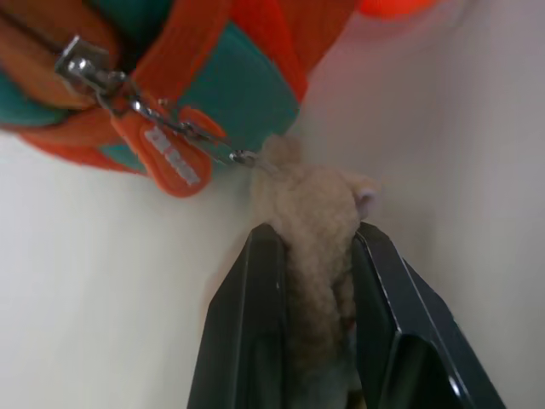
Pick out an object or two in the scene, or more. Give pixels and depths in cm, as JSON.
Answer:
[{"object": "tan plush toy", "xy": [319, 247], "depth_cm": 7.9}]

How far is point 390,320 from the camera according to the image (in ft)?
0.20

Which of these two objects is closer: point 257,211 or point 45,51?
point 45,51

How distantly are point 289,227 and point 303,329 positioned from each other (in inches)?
0.92

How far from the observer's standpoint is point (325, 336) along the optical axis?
0.241 feet

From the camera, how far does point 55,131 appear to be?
8.6 cm

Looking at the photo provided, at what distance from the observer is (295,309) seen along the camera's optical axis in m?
0.08

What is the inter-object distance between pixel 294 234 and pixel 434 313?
34 mm

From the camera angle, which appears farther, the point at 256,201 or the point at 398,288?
the point at 256,201

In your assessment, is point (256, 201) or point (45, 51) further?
point (256, 201)

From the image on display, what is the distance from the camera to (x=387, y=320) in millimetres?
61

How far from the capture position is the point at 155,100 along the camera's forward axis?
7.6 cm

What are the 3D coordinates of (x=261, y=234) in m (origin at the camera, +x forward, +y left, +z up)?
(0.077, 0.002, -0.007)

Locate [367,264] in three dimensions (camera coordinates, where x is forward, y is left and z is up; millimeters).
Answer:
(70, -20, -12)

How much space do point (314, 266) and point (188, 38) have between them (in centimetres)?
5.8

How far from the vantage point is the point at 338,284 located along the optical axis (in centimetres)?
7.9

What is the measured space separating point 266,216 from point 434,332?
0.151ft

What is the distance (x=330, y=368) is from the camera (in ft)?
0.24
